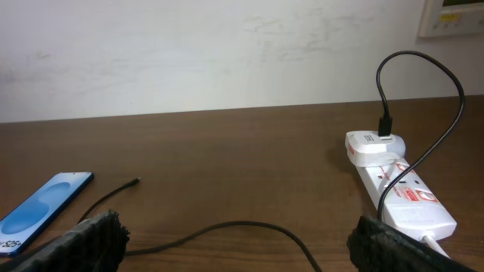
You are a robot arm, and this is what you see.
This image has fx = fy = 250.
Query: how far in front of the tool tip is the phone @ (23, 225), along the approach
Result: Estimated 7.0 in.
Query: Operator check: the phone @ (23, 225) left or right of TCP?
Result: Left for the phone @ (23, 225).
